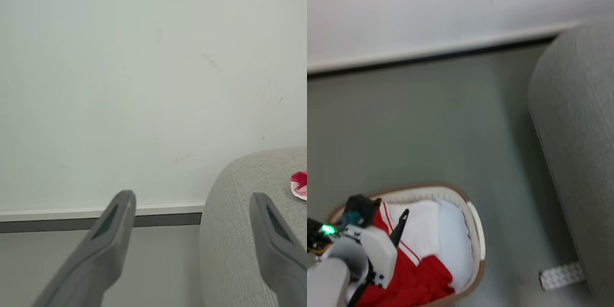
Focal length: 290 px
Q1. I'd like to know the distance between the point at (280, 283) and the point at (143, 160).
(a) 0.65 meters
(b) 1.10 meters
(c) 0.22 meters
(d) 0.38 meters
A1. (a)

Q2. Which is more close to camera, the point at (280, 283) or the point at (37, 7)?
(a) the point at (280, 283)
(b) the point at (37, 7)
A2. (a)

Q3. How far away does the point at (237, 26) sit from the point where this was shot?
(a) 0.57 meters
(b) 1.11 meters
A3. (a)

